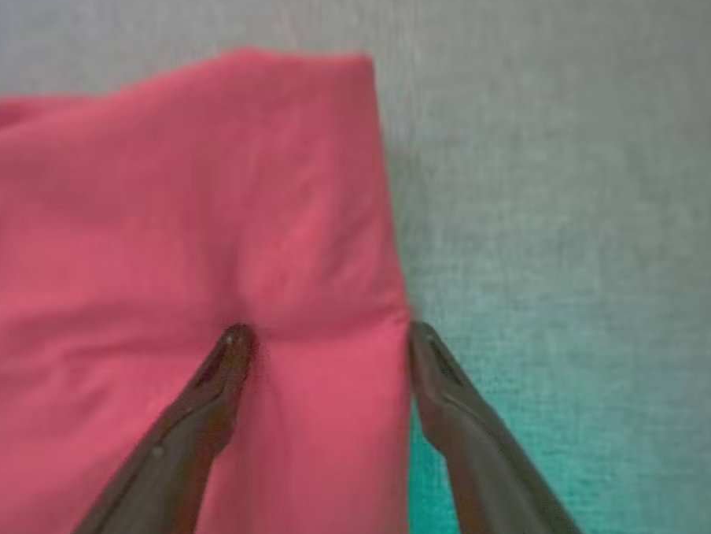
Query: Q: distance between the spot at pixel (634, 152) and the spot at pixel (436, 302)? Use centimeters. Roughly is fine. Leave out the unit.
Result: 7
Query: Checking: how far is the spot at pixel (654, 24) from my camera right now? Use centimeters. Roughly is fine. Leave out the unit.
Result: 13
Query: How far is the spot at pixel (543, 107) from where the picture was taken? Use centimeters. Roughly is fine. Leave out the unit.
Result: 13
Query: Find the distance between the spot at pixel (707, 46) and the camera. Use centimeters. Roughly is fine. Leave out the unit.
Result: 13
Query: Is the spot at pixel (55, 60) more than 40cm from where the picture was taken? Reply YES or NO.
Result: NO
